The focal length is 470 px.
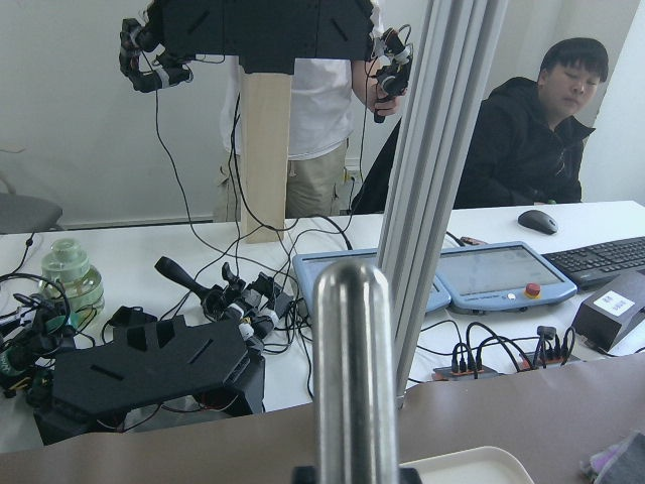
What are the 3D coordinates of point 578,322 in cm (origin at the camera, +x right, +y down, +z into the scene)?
(51.6, 15.6, 94.4)

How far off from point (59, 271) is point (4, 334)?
0.13 metres

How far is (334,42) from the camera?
95.0 cm

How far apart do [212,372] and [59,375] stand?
19.0 cm

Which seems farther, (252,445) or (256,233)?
(256,233)

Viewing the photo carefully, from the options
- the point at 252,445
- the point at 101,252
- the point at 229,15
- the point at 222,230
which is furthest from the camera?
the point at 222,230

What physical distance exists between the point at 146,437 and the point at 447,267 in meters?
0.74

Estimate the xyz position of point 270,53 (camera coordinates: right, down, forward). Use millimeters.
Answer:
(-104, -377, 926)

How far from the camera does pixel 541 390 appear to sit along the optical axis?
2.196 ft

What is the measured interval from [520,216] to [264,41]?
2.907 feet

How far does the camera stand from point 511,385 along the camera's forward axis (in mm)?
673

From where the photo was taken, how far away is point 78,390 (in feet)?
1.90

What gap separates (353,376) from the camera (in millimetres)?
99

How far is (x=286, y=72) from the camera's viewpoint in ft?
3.13

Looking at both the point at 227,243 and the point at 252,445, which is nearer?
the point at 252,445

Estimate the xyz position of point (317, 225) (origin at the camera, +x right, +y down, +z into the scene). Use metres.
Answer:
(-0.013, -0.052, 1.246)

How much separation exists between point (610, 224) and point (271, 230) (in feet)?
3.35

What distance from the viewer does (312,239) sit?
118.2 cm

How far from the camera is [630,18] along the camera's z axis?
6.072 ft

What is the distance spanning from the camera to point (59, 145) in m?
2.14

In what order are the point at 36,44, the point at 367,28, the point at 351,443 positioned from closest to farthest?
the point at 351,443 → the point at 367,28 → the point at 36,44

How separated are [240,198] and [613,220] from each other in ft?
3.69

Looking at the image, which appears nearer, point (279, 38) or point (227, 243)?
point (279, 38)
